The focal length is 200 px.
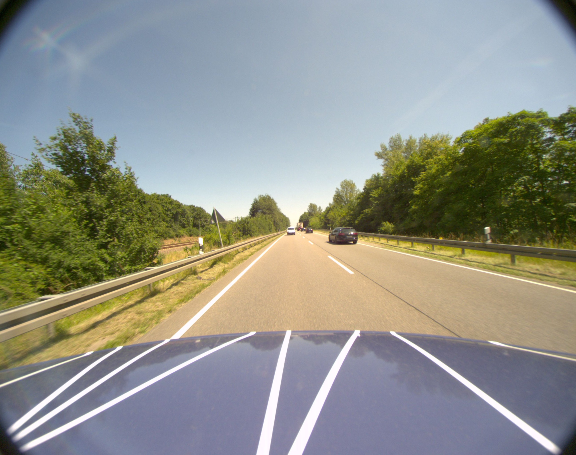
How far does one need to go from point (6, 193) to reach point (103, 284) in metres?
3.63

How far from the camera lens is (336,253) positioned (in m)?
12.5

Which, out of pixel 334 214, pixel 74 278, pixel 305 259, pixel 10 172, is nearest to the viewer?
pixel 74 278

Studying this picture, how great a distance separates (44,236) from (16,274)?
1295 mm

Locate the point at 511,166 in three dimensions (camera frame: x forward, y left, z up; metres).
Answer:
(11.63, -12.77, 3.64)

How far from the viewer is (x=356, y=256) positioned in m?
11.0

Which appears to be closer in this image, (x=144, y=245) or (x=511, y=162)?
(x=144, y=245)

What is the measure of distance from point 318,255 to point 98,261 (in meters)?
9.39

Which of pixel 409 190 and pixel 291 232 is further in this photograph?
pixel 291 232

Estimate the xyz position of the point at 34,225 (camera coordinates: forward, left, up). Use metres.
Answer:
(5.76, 7.27, 0.11)

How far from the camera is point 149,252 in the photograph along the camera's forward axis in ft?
25.3

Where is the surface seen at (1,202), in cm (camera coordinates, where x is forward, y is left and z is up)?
(516, 735, 69)

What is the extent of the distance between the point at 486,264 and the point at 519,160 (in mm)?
8949

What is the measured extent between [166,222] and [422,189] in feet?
213

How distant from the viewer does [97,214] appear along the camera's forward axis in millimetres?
6994

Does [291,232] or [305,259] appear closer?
[305,259]

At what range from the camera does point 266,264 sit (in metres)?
9.38

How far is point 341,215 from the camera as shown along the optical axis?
56258mm

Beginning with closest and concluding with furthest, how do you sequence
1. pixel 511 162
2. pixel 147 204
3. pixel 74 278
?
pixel 74 278, pixel 511 162, pixel 147 204

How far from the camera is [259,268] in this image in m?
8.56

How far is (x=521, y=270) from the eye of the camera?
21.6 ft

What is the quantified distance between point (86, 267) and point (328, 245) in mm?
14861

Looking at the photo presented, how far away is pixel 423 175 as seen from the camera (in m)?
24.9
